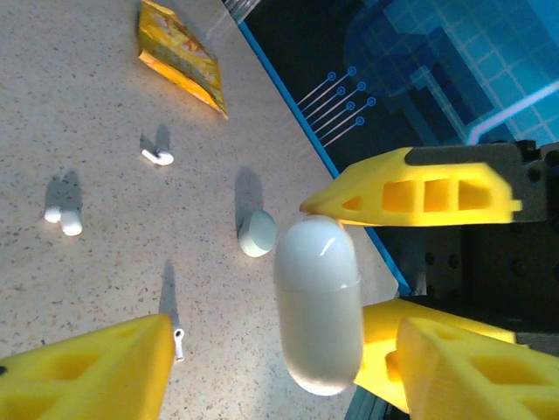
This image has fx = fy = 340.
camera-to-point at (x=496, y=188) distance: 108 millimeters
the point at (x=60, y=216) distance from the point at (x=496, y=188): 269 millimeters
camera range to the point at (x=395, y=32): 626 millimeters
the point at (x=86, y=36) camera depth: 368 millimeters
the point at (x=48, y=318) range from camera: 221 millimeters
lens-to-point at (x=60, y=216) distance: 247 millimeters
